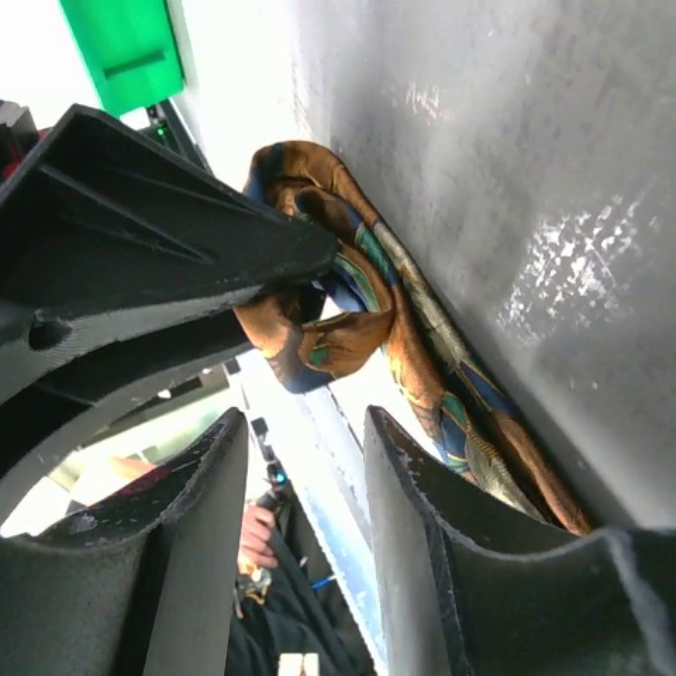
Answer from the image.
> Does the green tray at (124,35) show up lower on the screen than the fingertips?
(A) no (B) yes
A
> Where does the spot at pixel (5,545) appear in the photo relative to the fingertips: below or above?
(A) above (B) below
B
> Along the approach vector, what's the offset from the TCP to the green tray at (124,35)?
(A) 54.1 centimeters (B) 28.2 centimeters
B
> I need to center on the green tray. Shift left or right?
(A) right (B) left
B
